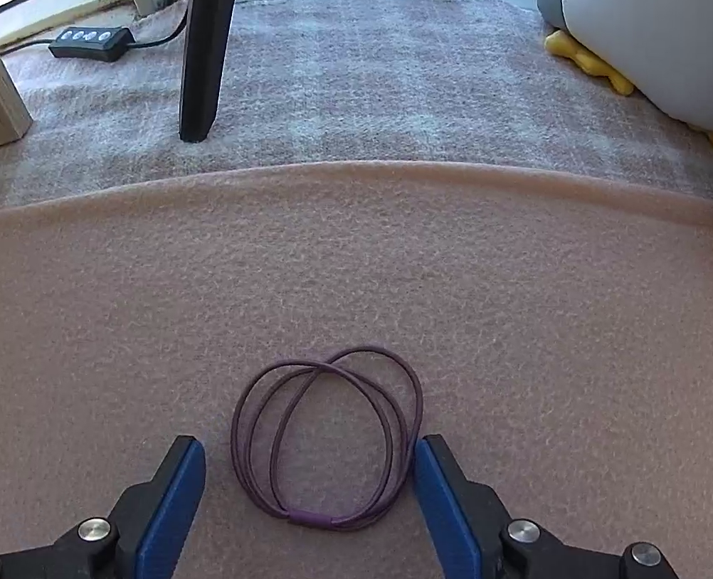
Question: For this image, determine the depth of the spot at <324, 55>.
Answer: About 19 cm from the camera.

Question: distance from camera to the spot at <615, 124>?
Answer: The camera is 18 cm from the spot at <615, 124>.

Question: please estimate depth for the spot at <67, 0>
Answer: 21 cm.

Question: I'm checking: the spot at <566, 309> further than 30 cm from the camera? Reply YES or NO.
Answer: NO

